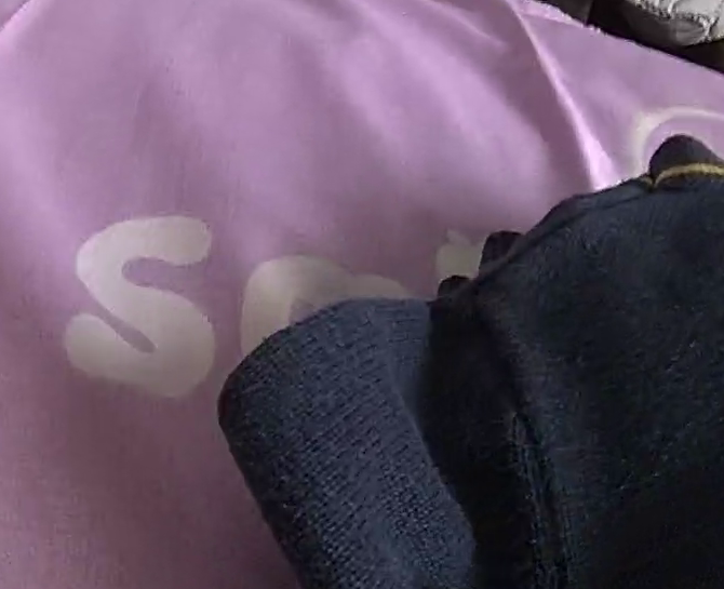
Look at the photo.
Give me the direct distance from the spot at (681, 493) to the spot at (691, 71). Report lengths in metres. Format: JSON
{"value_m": 0.333}

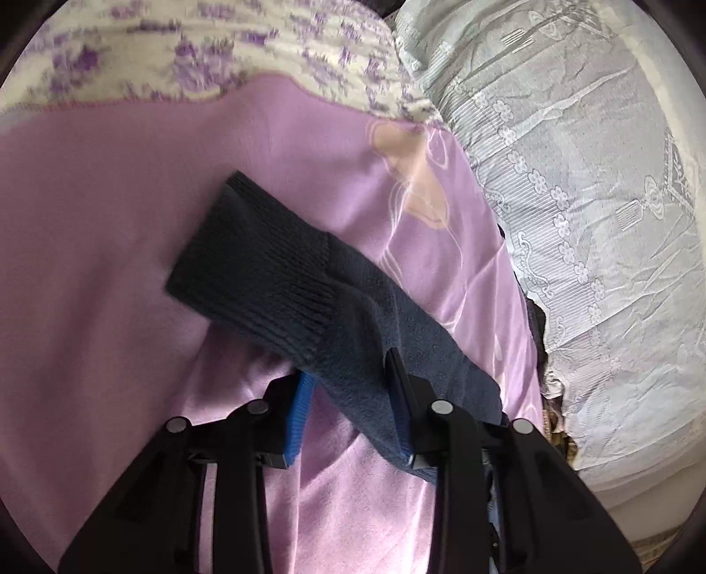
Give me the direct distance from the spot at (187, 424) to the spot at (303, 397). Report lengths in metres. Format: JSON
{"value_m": 0.042}

